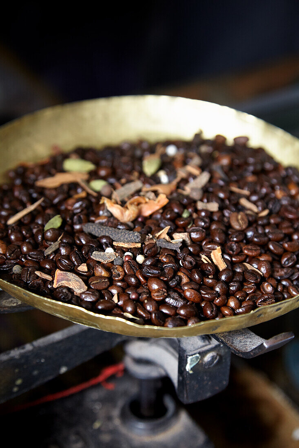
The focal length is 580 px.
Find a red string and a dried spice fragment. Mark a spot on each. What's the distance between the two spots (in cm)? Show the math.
Red string: at (79, 387), depth ≈ 39.3 cm
Dried spice fragment: at (113, 233), depth ≈ 30.1 cm
Difference across the image ≈ 11.0 cm
Depth difference = 39.3 - 30.1 = 9.2 cm
Straight-line distance = √(difference across the image² + depth difference²) = √(11.0² + 9.2²) = 14.3 cm
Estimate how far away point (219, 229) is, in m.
0.31
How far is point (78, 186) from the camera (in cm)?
34.2
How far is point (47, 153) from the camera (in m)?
0.38
